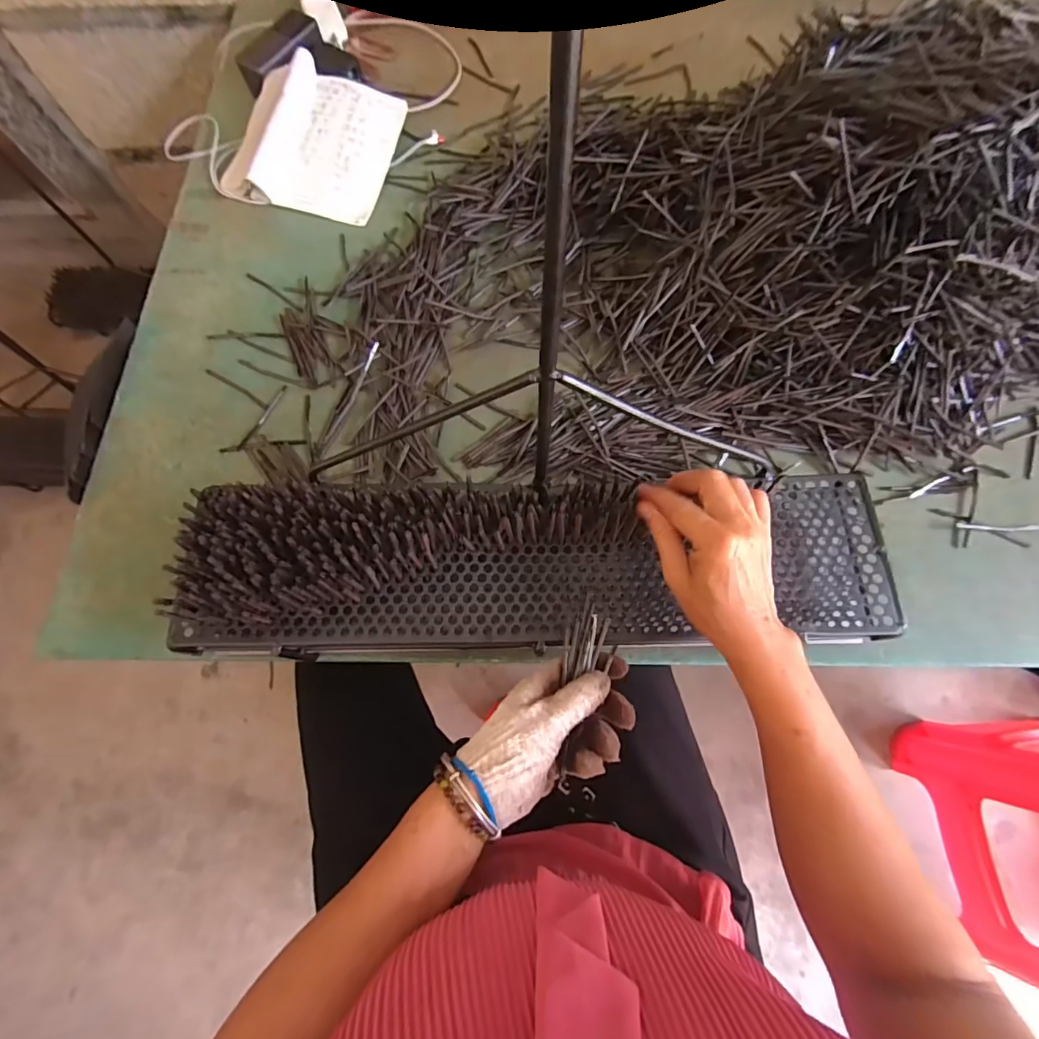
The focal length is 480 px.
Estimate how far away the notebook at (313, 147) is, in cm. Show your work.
Endpoints: (302, 47), (237, 195)
True size ≈ 22.5 cm
Size in pixels = √((302 − 237)² + (195 − 47)²) = 162 px
Distance from the camera = focal length × true size ÷ size in pixels = 480 × 22.5 ÷ 162 = 66.7 cm
